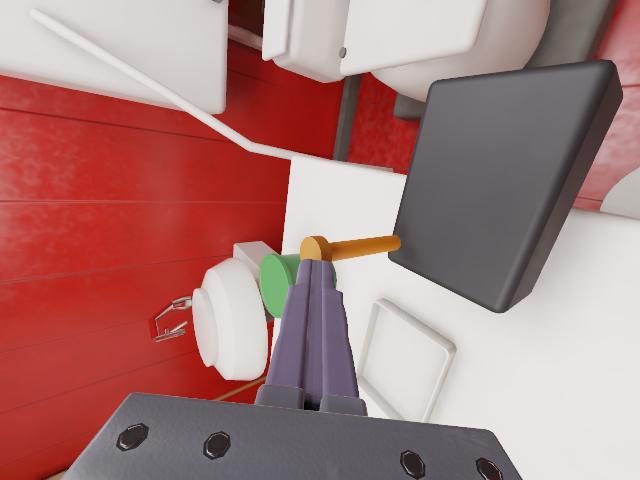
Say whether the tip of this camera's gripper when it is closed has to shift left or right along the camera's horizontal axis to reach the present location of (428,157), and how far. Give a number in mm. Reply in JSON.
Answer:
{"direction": "right", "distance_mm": 103}

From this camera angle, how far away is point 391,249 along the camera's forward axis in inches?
9.53

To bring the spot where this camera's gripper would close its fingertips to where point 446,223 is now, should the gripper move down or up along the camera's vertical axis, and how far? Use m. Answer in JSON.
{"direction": "up", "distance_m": 0.035}

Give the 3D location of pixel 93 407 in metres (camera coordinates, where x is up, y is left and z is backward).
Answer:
(-0.842, 1.139, -1.277)

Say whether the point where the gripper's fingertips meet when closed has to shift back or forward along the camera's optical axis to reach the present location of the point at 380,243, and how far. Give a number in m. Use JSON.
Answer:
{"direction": "forward", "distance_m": 0.061}

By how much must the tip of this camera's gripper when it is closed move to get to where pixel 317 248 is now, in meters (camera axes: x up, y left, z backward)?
(0.015, -0.001, -0.014)

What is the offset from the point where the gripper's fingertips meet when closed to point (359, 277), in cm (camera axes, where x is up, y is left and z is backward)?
(-4.3, -7.0, -26.4)

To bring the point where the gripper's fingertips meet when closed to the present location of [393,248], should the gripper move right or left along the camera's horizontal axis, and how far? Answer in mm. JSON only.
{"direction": "right", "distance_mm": 73}

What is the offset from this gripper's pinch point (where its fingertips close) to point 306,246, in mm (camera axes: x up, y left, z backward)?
(16, 7, -22)

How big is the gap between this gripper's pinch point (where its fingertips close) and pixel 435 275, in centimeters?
13.4

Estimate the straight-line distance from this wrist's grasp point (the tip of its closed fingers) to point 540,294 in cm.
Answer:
22.8

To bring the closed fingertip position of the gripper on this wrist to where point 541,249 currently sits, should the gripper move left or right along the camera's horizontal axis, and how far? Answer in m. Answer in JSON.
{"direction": "right", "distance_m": 0.176}

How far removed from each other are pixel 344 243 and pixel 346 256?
1.1 cm

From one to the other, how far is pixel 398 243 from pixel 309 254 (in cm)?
10.2

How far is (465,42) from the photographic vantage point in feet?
1.814

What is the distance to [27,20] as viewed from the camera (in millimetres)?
591

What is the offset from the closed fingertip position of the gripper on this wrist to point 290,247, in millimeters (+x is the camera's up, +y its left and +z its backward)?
(3, 67, -436)

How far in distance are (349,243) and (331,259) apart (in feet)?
0.097

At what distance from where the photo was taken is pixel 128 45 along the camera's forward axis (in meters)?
0.702

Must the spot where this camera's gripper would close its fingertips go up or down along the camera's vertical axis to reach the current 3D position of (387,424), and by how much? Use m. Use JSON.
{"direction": "down", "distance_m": 0.019}
